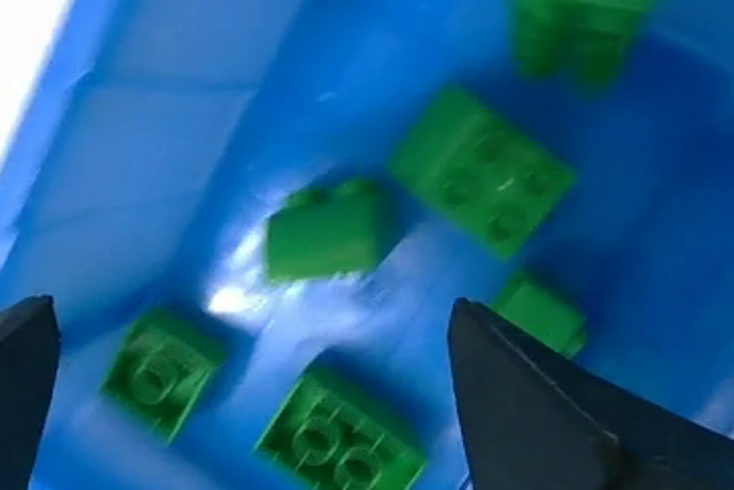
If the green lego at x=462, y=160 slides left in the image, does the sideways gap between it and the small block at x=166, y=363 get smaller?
yes
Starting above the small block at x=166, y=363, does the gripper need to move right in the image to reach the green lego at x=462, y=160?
yes
